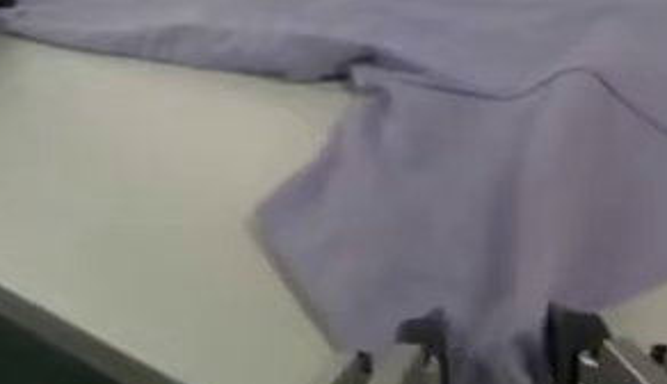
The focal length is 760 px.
> does the camera sit more than 200 millimeters from pixel <238, 76>
Reply YES or NO.
YES
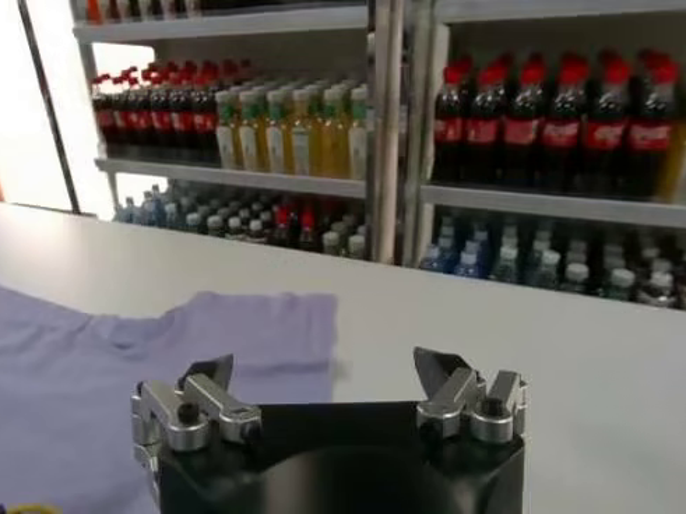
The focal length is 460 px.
> does the camera sit more than 800 millimeters from pixel <428, 200>
Reply YES or NO.
YES
